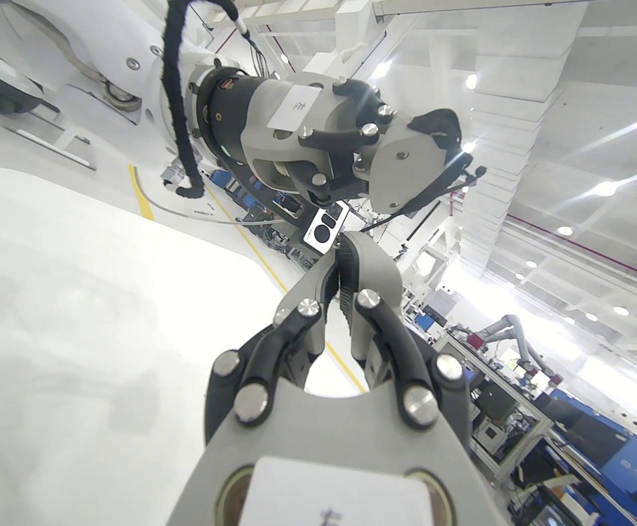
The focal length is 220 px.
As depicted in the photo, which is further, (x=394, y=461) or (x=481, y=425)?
(x=481, y=425)

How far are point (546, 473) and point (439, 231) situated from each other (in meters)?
5.828

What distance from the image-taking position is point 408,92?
4963 millimetres

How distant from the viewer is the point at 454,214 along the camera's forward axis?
6879mm

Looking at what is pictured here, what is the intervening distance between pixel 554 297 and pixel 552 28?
619.9 centimetres

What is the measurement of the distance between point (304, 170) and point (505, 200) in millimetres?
6515

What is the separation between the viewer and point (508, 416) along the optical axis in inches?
104.50

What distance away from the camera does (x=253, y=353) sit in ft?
0.235

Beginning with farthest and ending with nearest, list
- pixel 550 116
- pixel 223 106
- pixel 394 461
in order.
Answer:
pixel 550 116, pixel 223 106, pixel 394 461

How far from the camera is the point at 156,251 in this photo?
1.583ft

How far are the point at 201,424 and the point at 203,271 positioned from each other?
0.362 meters

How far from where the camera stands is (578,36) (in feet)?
9.557

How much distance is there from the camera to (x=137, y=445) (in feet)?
0.693

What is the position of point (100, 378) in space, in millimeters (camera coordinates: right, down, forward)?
(-250, 139, 233)

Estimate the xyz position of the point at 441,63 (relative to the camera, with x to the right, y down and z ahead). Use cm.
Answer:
(191.1, -337.5, 409.6)

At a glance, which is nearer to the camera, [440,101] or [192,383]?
[192,383]

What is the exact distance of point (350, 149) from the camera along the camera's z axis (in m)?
0.119
